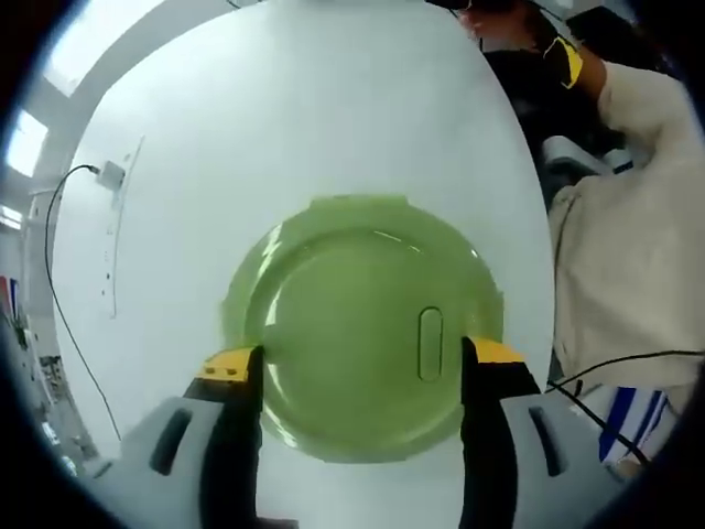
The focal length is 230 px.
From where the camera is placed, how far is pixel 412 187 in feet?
0.665

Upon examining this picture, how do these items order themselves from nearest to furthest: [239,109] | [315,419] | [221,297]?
1. [315,419]
2. [221,297]
3. [239,109]

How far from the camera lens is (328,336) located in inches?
4.48

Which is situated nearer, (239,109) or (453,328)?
(453,328)

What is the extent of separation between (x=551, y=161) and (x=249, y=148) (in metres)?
0.550

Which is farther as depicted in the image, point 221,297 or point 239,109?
point 239,109

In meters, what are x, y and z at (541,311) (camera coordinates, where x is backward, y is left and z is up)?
(-0.185, -0.191, -0.062)

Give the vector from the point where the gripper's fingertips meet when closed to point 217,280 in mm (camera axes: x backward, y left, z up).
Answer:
(-67, 134, 24)

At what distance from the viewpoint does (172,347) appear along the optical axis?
0.181 m

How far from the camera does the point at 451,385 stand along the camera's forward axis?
0.107 metres

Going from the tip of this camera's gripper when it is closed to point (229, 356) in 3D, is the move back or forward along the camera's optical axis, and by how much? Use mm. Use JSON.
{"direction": "back", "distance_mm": 34}

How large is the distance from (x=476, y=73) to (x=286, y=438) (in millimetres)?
439

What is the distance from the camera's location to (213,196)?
8.00 inches

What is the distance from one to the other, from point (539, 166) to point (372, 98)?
1.372ft

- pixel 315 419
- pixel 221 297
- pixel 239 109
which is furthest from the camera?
pixel 239 109

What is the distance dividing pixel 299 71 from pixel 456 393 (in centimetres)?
36.2

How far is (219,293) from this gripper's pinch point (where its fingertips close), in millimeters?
147

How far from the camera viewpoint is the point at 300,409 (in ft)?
0.346

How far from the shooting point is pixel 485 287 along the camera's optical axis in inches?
4.59

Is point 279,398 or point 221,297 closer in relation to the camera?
point 279,398

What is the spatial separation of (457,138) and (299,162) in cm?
16.5

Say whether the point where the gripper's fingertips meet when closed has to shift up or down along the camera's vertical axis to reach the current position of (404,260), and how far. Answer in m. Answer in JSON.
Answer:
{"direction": "up", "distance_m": 0.046}

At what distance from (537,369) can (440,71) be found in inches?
15.08

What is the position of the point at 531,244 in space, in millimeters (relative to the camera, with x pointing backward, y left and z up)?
(-194, -177, 9)

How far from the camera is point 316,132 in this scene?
0.693 ft

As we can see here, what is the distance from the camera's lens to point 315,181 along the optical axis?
0.669ft

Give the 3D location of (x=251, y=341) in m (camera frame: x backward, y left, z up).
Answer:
(-0.111, 0.059, -0.048)
